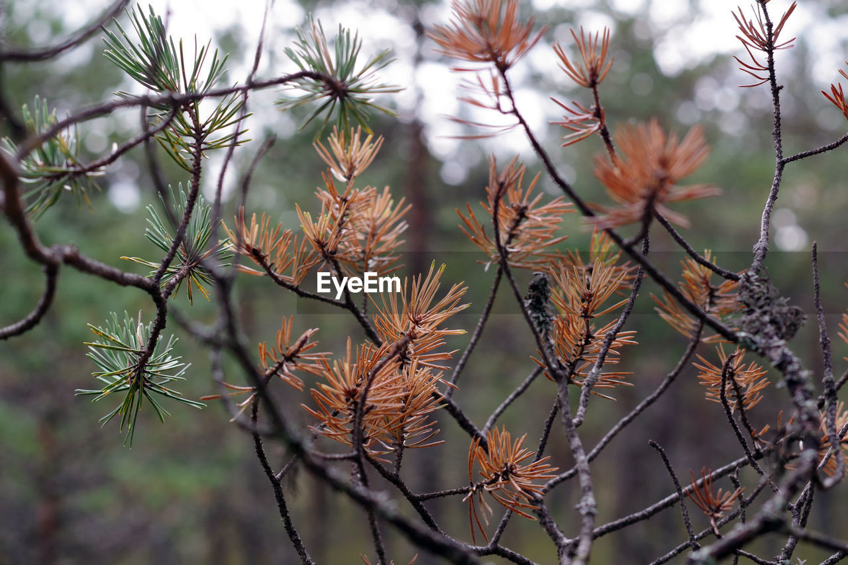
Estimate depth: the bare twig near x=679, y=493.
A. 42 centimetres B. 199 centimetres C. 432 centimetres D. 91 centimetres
A
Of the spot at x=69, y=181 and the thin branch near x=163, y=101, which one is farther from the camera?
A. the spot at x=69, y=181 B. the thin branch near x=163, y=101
A
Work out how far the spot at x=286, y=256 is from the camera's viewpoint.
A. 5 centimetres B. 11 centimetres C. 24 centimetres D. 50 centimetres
D
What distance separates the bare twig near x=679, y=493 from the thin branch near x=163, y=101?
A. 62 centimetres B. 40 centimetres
B
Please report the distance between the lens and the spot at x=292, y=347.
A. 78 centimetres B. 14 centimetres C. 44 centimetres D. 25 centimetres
C
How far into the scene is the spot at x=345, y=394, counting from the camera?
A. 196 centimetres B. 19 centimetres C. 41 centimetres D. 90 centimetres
C
